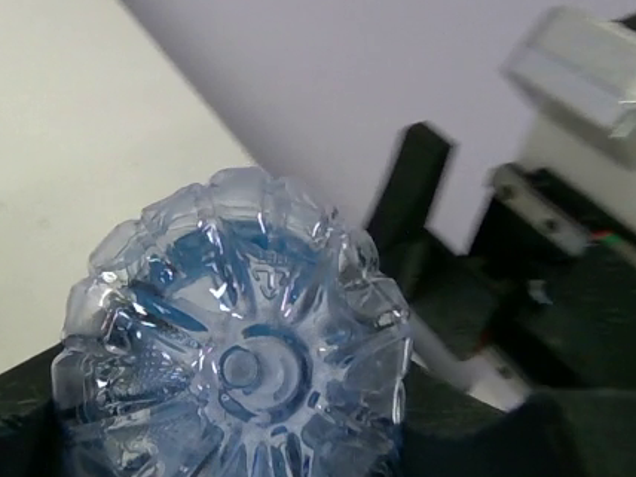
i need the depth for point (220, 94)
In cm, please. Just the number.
69.6
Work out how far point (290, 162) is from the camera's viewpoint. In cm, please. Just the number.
68.5
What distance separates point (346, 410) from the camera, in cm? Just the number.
8.6
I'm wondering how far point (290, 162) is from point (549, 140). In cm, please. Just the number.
49.1
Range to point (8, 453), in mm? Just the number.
57
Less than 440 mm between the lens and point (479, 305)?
yes
